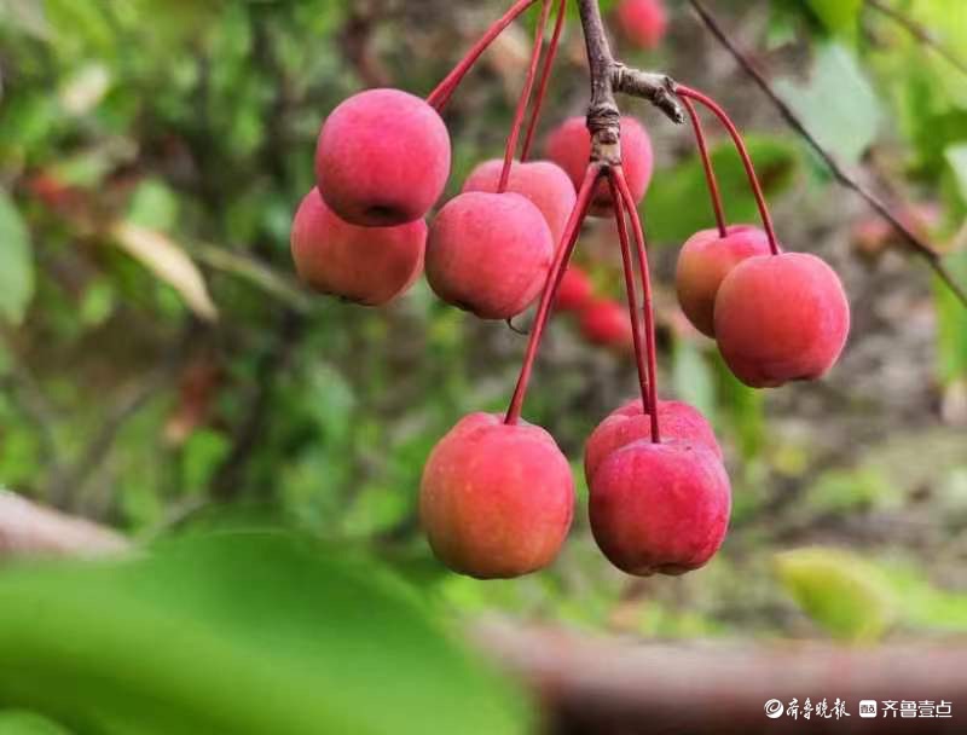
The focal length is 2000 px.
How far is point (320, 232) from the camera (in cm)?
29.8
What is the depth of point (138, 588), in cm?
15.1
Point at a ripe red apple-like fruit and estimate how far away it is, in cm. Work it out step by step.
Location: (496, 498)
Opposite edges: (494, 415), (497, 577)
Size in pixels = √((497 − 494)² + (577 − 415)²) = 162 px
Physical size ≈ 2.2 cm
Depth = focal length × physical size / size in pixels = 2000 × 2.2 / 162 = 27.2 cm
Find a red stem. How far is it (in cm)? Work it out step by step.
Location: (647, 299)
Opposite edges: (618, 166), (659, 441)
Size in pixels = √((659 − 618)² + (441 − 166)²) = 278 px
Physical size ≈ 3.9 cm
Depth = focal length × physical size / size in pixels = 2000 × 3.9 / 278 = 28.1 cm
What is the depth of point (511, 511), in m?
0.267
